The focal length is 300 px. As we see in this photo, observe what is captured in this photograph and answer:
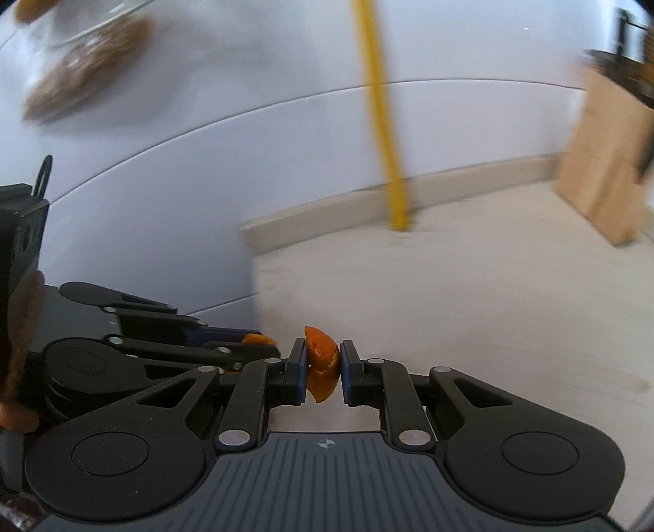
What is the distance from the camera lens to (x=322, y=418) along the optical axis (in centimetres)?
21.5

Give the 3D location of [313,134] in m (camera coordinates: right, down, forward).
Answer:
(-0.016, -0.167, 0.324)

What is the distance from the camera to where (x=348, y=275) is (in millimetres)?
326

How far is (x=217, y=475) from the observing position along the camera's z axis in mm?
45

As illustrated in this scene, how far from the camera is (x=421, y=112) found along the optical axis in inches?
12.83

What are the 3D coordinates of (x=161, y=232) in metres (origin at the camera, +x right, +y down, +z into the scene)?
(-0.218, -0.063, 0.357)

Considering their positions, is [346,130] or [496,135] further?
[496,135]

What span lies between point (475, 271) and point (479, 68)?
0.269m

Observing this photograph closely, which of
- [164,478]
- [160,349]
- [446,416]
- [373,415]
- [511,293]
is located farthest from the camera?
[511,293]

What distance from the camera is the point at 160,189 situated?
1.054ft

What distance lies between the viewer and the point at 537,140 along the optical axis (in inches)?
14.63

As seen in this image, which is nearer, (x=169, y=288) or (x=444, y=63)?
(x=444, y=63)

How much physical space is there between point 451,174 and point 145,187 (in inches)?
15.82

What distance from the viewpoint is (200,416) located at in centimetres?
6.7

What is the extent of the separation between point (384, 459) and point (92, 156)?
40.8cm

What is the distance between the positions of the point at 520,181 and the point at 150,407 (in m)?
0.525

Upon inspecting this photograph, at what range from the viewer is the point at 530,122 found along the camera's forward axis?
0.349 metres

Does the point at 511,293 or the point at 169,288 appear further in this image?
the point at 169,288

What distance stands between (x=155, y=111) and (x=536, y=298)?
448 mm

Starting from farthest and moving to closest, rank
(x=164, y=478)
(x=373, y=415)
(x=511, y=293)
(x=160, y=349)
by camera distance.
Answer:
(x=511, y=293), (x=373, y=415), (x=160, y=349), (x=164, y=478)

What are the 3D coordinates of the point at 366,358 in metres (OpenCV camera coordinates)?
(0.033, 0.065, 0.248)

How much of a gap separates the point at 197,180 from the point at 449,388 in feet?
1.138

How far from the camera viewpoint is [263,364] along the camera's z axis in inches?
3.66
